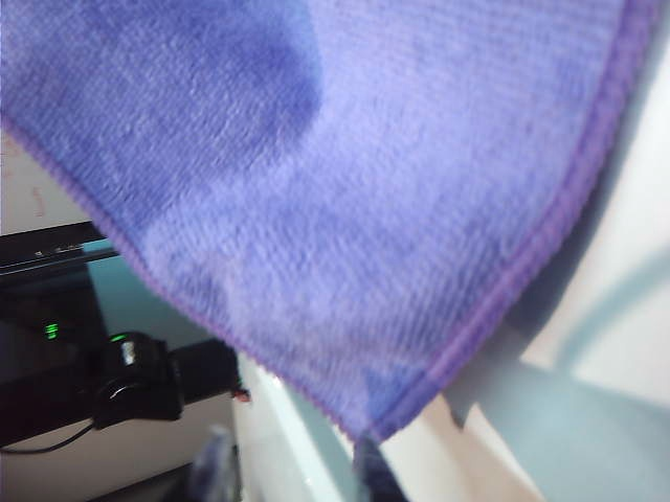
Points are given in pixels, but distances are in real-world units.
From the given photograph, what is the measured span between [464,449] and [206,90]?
0.405 ft

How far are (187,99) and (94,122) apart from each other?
0.088 feet

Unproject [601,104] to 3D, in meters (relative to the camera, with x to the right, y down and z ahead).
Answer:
(0.038, -0.021, 0.070)

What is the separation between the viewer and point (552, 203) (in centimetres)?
8.0

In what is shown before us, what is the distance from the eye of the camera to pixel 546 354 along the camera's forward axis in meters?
0.095

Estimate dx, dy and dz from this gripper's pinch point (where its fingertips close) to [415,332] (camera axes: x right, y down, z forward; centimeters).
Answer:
(2.5, -1.9, 0.6)

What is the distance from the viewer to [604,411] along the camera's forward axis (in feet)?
0.276

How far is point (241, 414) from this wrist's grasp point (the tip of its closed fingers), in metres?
0.531

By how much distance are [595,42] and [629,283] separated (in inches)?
1.45

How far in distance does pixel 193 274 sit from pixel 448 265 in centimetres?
7.4

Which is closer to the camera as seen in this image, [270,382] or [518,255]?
[518,255]

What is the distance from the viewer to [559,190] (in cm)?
7.8

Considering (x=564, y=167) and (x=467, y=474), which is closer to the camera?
(x=564, y=167)

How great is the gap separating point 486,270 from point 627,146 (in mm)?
31

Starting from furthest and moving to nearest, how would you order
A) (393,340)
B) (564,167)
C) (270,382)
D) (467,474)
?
(270,382) → (467,474) → (393,340) → (564,167)

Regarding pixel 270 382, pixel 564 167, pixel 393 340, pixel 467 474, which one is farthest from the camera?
pixel 270 382

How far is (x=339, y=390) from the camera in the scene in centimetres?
12.0

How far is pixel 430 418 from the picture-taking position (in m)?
0.145

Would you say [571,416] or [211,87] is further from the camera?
[211,87]

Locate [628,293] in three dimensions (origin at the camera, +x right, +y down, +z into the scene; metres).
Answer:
(0.045, 0.007, 0.076)

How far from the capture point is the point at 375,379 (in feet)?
0.371

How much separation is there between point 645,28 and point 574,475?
8.0 cm

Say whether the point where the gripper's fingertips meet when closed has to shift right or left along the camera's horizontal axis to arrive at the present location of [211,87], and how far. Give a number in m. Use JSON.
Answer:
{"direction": "left", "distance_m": 0.028}

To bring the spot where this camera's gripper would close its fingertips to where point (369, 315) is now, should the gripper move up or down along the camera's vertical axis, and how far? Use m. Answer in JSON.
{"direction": "up", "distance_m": 0.022}

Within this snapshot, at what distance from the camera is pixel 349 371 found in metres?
0.117

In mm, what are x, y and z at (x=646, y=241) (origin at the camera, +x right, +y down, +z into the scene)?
(45, -1, 71)

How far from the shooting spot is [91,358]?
1.575ft
